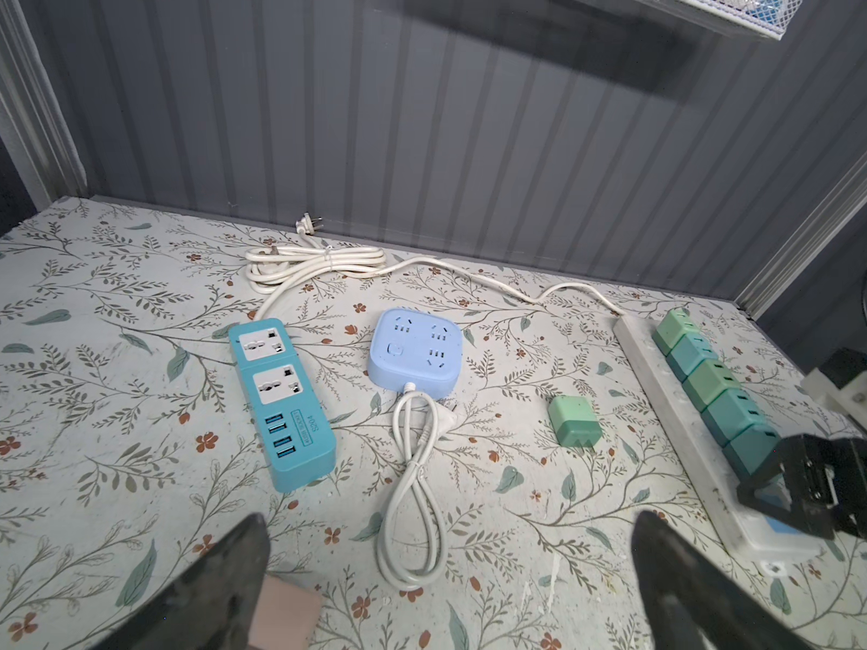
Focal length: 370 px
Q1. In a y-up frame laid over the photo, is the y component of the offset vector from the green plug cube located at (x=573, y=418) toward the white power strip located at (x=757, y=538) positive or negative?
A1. Negative

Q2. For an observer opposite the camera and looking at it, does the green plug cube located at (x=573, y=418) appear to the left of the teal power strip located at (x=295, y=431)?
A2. Yes

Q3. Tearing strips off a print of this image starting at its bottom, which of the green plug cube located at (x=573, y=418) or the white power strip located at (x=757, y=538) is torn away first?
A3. The white power strip

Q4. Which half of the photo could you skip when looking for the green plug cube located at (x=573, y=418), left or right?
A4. Left

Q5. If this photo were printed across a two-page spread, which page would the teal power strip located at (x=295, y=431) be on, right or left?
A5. Left

